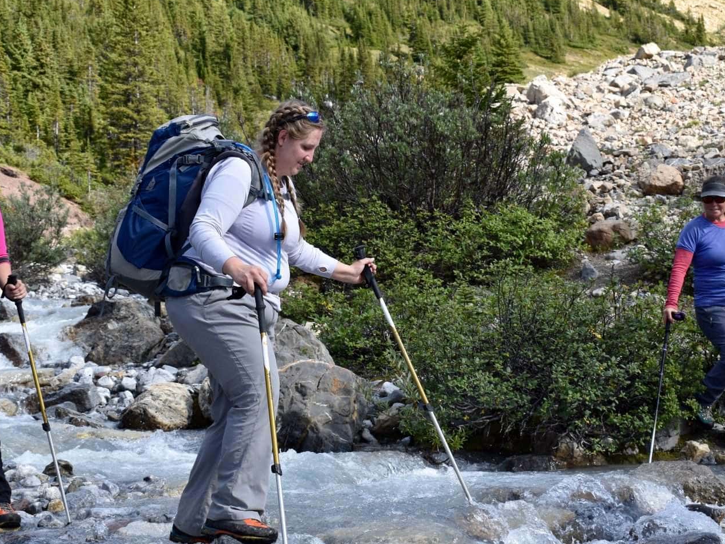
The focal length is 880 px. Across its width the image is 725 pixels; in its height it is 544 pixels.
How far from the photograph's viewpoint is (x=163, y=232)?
406 cm

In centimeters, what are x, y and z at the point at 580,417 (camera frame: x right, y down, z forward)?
(190, 126, 762)

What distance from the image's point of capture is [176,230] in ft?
13.3

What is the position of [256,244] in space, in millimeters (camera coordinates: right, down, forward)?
(-494, -125, 4098)

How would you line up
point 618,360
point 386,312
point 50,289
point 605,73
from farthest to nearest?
point 605,73, point 50,289, point 618,360, point 386,312

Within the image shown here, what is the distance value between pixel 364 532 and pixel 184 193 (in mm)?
2173

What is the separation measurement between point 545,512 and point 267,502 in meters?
1.93

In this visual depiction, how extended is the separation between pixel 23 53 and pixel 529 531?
7575 cm

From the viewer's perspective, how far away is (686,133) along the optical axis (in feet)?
61.0

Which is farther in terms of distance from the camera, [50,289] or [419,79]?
[50,289]

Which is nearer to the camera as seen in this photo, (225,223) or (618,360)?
(225,223)

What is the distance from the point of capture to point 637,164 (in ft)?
55.3

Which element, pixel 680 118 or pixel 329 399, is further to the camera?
pixel 680 118

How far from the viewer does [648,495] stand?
18.5 feet

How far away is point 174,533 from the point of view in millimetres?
4443

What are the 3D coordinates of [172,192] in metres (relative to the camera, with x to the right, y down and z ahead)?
(-0.87, -0.37, 4.07)

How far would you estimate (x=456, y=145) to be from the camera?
13975 mm

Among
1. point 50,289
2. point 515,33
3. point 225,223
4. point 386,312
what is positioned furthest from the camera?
point 515,33

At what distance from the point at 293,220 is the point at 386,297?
20.2 feet

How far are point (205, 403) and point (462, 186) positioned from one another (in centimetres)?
632

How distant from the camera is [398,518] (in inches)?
211

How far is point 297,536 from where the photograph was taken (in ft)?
16.4

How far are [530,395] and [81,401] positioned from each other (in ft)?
17.3
